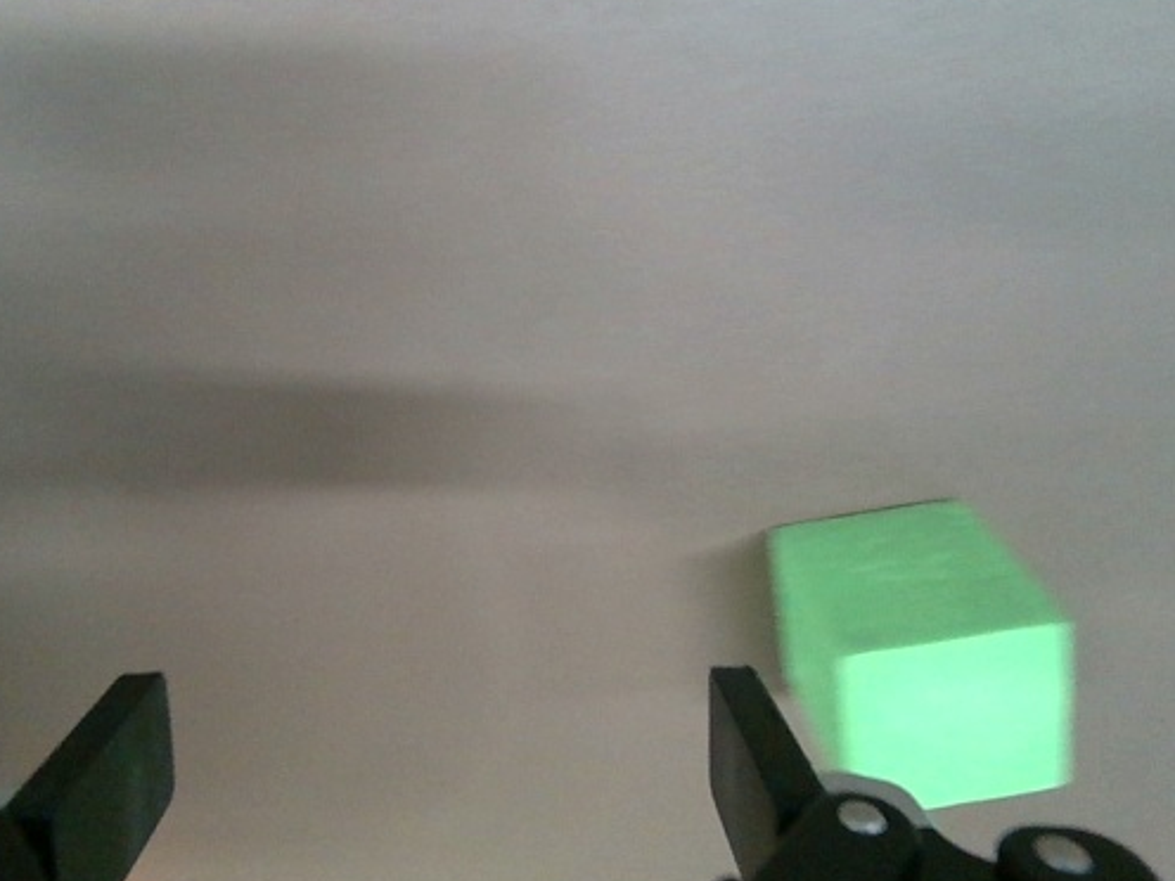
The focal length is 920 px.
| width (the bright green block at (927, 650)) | 8.1 cm |
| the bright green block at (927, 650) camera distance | 23.7 cm |
